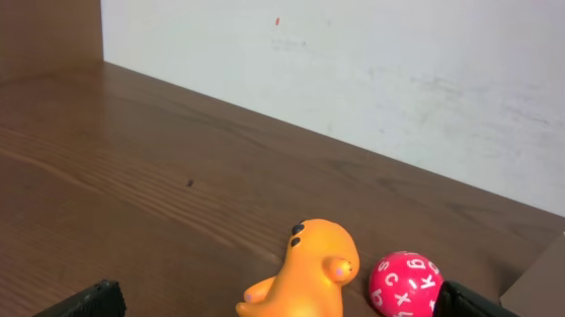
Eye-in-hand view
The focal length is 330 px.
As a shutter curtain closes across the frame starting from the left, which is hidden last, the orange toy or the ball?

the ball

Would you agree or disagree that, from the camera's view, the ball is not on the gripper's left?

agree

